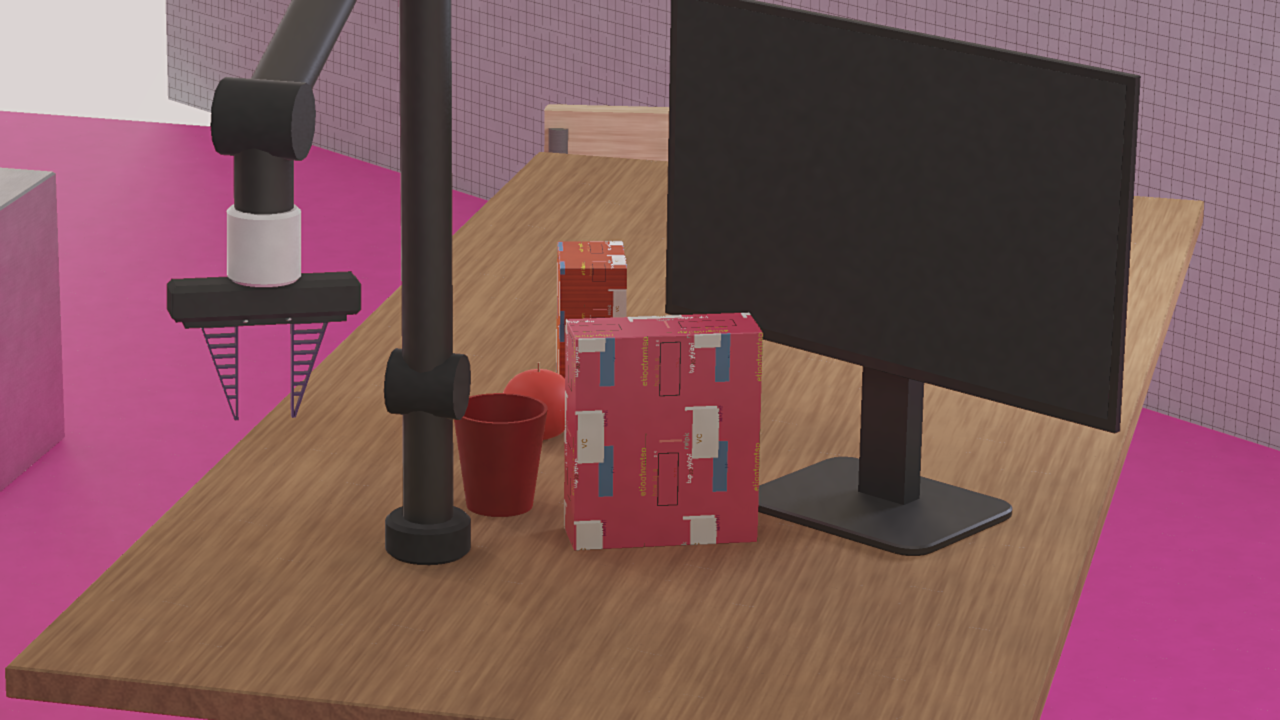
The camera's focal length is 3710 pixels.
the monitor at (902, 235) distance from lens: 3.4 m
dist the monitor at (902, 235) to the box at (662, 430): 0.3 m
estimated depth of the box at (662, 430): 3.4 m
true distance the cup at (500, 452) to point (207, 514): 0.3 m
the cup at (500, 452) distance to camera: 3.5 m
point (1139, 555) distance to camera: 6.0 m
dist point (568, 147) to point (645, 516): 1.9 m
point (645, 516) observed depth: 3.4 m
